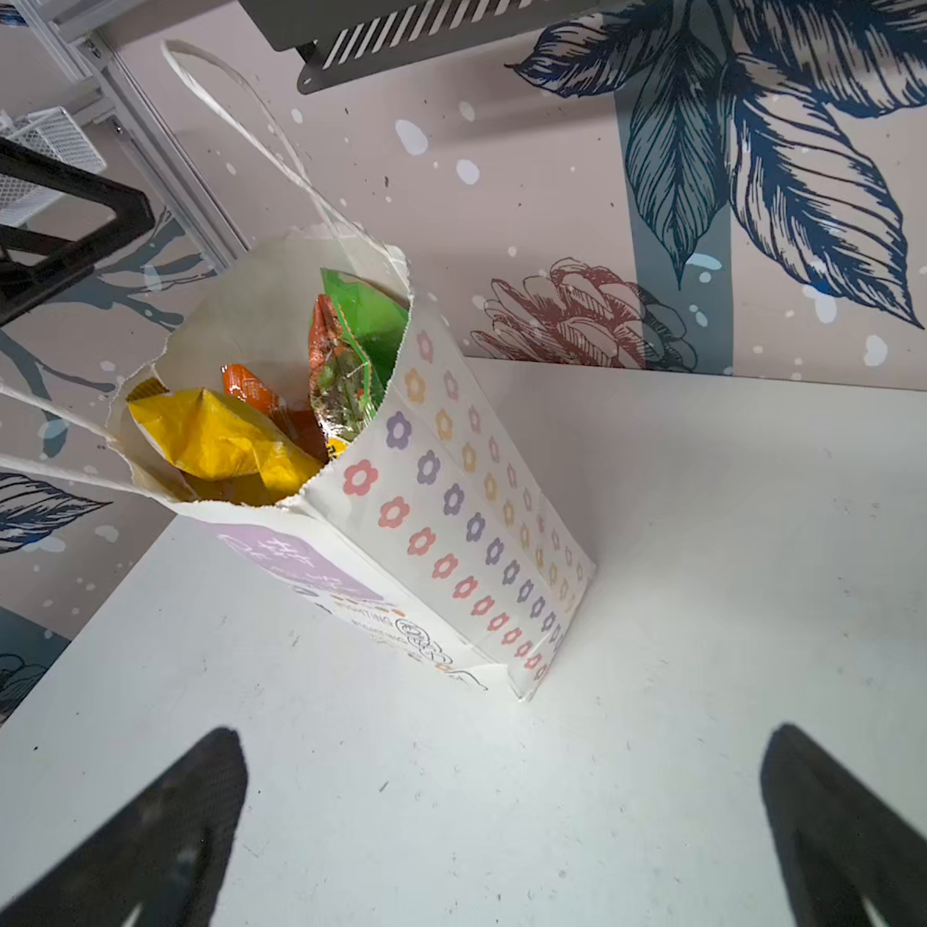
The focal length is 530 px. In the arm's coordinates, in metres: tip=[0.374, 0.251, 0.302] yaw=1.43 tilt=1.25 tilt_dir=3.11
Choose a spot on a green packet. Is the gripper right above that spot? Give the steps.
Green packet: pixel (374, 320)
Going straight down, the gripper lands at: (662, 924)
Offset right in the image: about -0.094 m
Offset up in the image: about 0.235 m
Image right, in the arm's axes = (cos(yaw), sin(yaw)) = (cos(1.43), sin(1.43)) = (0.140, 0.990)
Image up, in the arm's axes = (-sin(yaw), cos(yaw)) = (-0.990, 0.140)
Move = offset right * image right + offset up * image up = -0.094 * (0.140, 0.990) + 0.235 * (-0.990, 0.140) = (-0.246, -0.060) m
Goal = tip + move = (0.374, 0.251) + (-0.246, -0.060) = (0.128, 0.191) m
Length of the move = sqrt((-0.246)^2 + (-0.060)^2) = 0.253 m
Lined up (within 0.02 m)? 0.253 >= 0.02, so no
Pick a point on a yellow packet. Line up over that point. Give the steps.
Yellow packet: pixel (218, 441)
Going straight down, the gripper lands at: (662, 924)
Offset right in the image: about -0.175 m
Offset up in the image: about 0.168 m
Image right, in the arm's axes = (cos(yaw), sin(yaw)) = (cos(1.43), sin(1.43)) = (0.140, 0.990)
Image up, in the arm's axes = (-sin(yaw), cos(yaw)) = (-0.990, 0.140)
Move = offset right * image right + offset up * image up = -0.175 * (0.140, 0.990) + 0.168 * (-0.990, 0.140) = (-0.191, -0.150) m
Goal = tip + move = (0.374, 0.251) + (-0.191, -0.150) = (0.183, 0.101) m
Length of the move = sqrt((-0.191)^2 + (-0.150)^2) = 0.243 m
Lined up before the move (within 0.02 m)? 0.243 >= 0.02, so no
